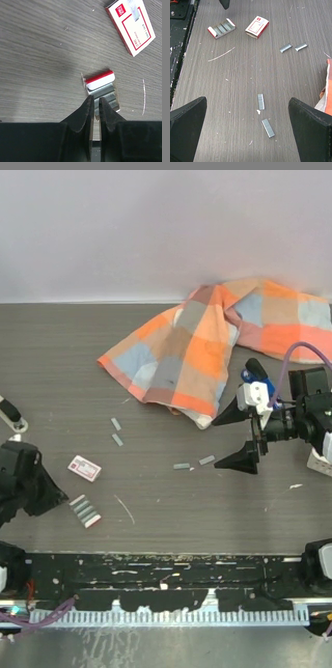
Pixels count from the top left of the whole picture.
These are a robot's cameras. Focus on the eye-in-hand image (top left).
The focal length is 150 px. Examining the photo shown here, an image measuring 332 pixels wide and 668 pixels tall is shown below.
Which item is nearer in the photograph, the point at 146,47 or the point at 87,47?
the point at 87,47

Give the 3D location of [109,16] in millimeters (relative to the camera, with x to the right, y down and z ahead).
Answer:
(32, -70, 155)

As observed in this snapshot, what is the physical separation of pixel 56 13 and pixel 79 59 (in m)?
0.054

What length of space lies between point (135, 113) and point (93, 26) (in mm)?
169

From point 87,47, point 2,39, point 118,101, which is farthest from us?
point 118,101

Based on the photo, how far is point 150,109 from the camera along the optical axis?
26.2 centimetres

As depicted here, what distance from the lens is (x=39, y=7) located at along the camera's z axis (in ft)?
0.450

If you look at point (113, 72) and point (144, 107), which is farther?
point (144, 107)

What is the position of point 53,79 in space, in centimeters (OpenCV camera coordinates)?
(-3.1, -0.2, 17.3)

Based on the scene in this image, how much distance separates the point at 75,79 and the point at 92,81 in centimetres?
2.1

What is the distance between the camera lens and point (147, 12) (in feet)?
0.564

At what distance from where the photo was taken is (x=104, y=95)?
0.201 meters

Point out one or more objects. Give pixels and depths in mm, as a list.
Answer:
- flat white-and-red packet (130, 25): 159 mm
- small red-ended tray (100, 77): 180 mm

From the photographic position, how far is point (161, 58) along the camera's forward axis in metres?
0.214

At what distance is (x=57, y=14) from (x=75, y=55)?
0.046 meters

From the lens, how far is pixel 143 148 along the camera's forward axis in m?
0.029

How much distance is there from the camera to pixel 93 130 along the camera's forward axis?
235mm

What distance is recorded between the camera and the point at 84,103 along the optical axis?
118mm
